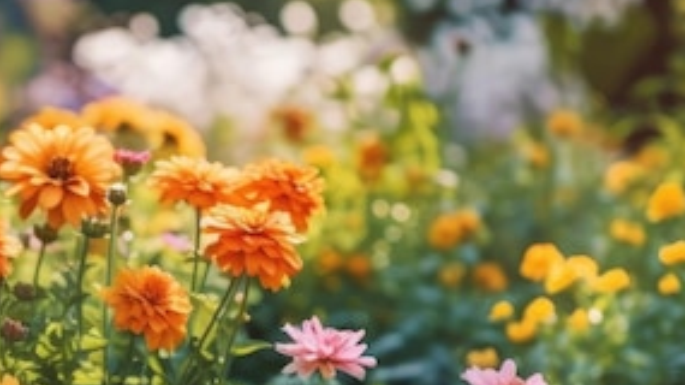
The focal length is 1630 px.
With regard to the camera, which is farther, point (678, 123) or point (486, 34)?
point (486, 34)

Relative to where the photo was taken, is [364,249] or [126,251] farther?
[364,249]

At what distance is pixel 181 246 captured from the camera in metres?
2.84

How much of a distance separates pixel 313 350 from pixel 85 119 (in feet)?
3.17

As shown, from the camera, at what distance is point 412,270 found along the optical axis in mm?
3865

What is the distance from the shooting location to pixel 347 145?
4.58 meters

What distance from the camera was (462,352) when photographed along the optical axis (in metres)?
3.52

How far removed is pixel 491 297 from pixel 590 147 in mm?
1220

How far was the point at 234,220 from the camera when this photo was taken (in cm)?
202

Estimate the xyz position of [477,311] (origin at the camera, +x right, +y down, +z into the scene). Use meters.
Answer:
(0.30, 0.27, 3.70)

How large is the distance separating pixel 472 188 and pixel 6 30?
10442 millimetres

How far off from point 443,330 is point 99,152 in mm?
1871

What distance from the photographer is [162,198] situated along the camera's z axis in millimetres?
2104

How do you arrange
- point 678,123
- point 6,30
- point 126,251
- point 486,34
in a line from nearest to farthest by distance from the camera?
point 126,251 < point 678,123 < point 486,34 < point 6,30

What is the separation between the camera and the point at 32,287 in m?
2.24

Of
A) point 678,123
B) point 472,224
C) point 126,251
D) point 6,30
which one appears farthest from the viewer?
point 6,30

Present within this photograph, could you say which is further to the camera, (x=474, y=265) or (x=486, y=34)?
(x=486, y=34)

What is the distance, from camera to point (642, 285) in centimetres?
388

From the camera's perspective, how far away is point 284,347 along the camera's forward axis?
201 centimetres

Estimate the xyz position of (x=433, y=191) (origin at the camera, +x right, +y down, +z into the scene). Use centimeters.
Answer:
(23, 0, 416)

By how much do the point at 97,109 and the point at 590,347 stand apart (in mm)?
1126

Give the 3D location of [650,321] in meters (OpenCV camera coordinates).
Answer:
(0.64, 0.27, 3.45)

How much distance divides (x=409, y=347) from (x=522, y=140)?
4.12 ft
